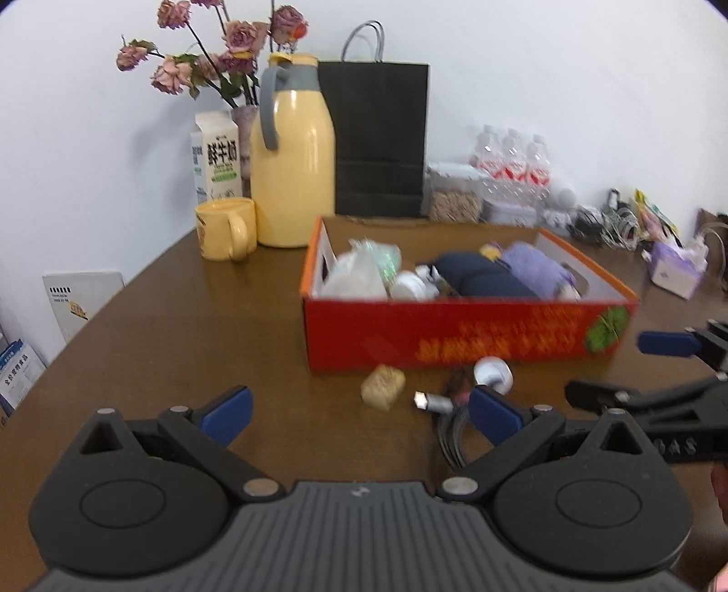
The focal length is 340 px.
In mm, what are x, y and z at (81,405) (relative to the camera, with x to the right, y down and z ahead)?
(-246, 88, 212)

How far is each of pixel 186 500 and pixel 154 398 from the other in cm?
23.5

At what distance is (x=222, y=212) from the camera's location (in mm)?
444

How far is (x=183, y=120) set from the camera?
63.4cm

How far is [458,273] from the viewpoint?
1.077ft

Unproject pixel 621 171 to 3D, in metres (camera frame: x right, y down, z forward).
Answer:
(0.722, -0.369, 0.685)

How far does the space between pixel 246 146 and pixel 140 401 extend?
1.605ft

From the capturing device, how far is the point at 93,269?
80.7 cm

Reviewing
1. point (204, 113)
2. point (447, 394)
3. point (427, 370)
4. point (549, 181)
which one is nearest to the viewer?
point (447, 394)

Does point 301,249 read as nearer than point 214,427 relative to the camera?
No

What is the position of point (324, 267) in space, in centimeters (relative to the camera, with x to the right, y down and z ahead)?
(-3.9, -3.8, 34.8)

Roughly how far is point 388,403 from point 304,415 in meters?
0.063

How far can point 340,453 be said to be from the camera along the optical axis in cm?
20.9

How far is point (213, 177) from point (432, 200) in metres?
0.414

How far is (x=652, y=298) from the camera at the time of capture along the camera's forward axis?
1.410 feet

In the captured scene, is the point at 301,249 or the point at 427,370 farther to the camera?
the point at 301,249

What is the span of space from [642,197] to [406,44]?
749 mm

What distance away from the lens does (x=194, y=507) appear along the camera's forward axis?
0.161ft

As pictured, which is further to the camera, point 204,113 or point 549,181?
point 549,181

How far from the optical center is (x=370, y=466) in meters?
0.199

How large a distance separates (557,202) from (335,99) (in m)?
0.553

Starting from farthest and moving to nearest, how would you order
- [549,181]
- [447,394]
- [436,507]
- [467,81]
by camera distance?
[549,181]
[467,81]
[447,394]
[436,507]

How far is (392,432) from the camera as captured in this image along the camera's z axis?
224 mm
